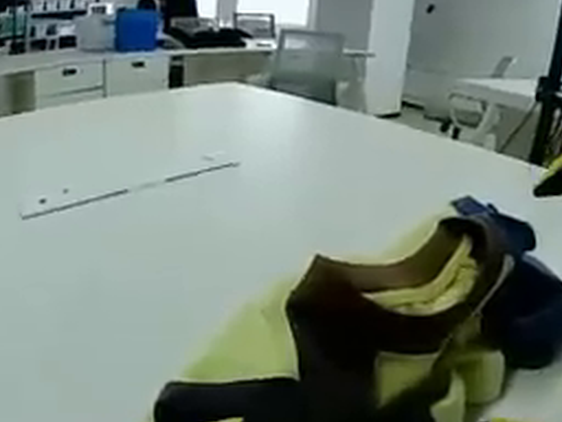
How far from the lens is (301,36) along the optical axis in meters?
2.975

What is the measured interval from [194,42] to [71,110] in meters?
2.062

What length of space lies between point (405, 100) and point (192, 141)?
4.540 m

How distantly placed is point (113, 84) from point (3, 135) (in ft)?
5.617

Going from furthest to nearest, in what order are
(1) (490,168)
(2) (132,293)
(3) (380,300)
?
(1) (490,168) → (2) (132,293) → (3) (380,300)

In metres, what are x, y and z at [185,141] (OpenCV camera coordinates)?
(-0.151, -0.108, 0.711)

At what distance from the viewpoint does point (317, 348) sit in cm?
17.8

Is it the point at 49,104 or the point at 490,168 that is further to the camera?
the point at 49,104

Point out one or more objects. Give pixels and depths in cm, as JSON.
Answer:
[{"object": "garment", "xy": [361, 350], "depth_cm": 18.7}, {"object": "thin pale strip", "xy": [132, 185], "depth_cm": 53.6}]

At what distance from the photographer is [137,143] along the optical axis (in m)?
0.701

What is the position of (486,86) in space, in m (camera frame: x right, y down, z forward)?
(1.017, -0.644, 2.125)

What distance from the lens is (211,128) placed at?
0.799 meters

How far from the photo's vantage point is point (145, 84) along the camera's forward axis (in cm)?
247.3

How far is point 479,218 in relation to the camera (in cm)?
27.4

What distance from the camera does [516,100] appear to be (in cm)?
197.4

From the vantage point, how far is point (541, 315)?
0.261 m

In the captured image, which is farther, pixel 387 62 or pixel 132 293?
pixel 387 62

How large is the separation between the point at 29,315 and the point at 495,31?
500.4 centimetres
